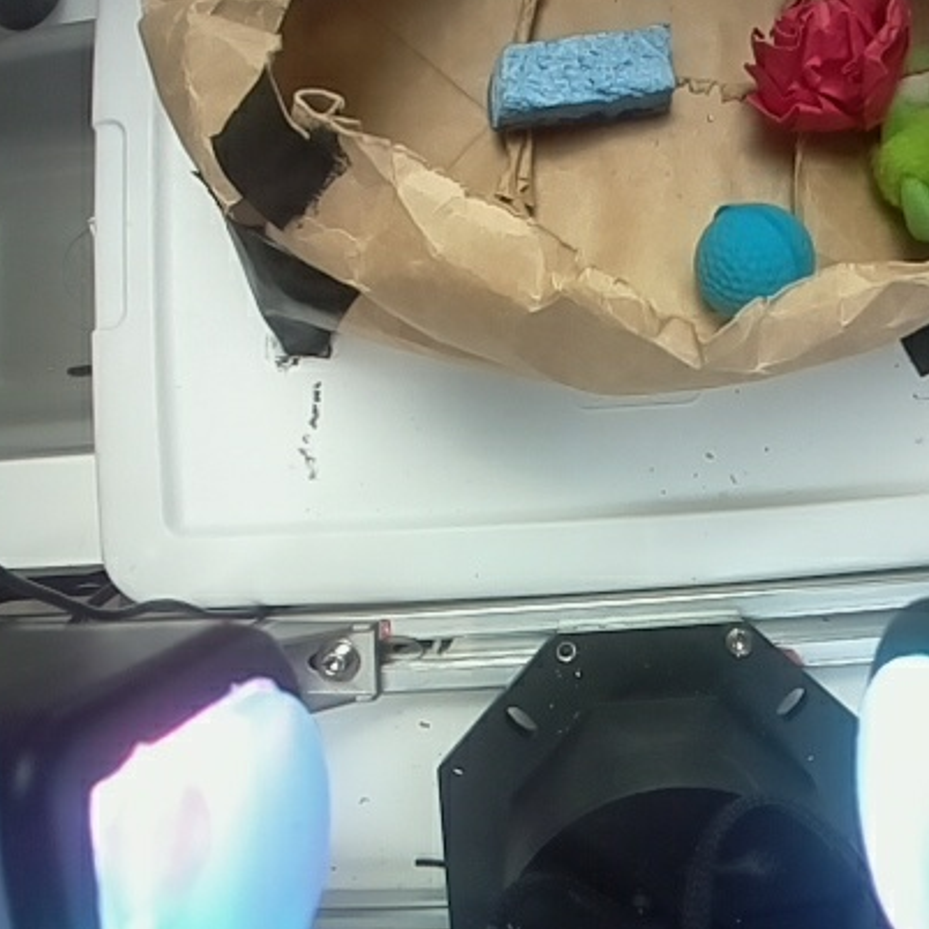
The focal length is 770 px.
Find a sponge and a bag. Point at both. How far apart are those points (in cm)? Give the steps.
Sponge: at (585, 79), depth ≈ 26.7 cm
Bag: at (507, 290), depth ≈ 16.5 cm
Offset in the image plane ≈ 9.2 cm
Depth offset = 26.7 − 16.5 = 10.2 cm
Straight-line distance = √(offset in the image plane² + depth offset²) = √(9.2² + 10.2²) = 13.7 cm
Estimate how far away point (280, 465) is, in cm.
28.6
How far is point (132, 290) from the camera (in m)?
0.29
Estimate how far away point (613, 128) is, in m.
0.29
